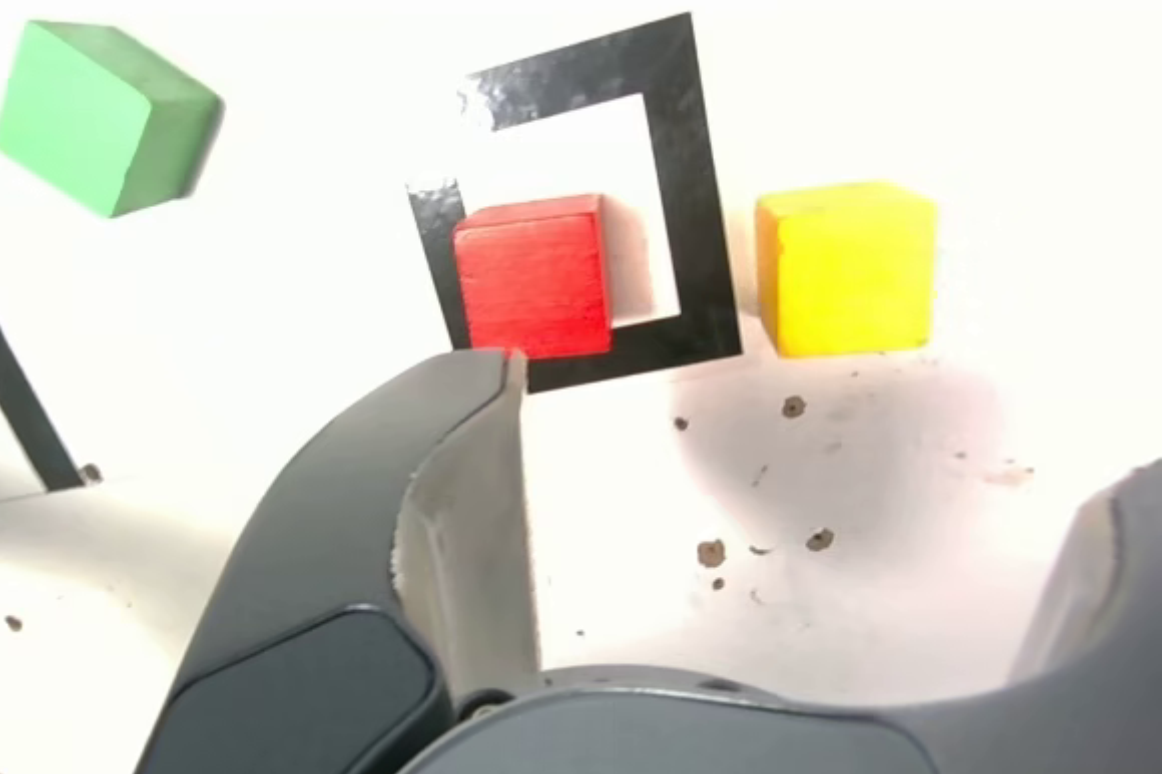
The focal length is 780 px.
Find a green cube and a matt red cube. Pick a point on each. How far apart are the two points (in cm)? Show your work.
Green cube: pixel (101, 115), depth ≈ 21.7 cm
Matt red cube: pixel (531, 259), depth ≈ 21.8 cm
Difference in the image plane ≈ 12.7 cm
Depth difference = 21.8 - 21.7 = 0.1 cm
Total distance = sqrt(difference in the image plane^2 + depth difference^2) = sqrt(12.7^2 + 0.1^2) = 12.7 cm
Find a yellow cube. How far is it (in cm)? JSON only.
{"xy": [844, 251], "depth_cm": 20.2}
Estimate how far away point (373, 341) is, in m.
0.280
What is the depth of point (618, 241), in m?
0.254
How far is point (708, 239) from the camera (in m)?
0.250
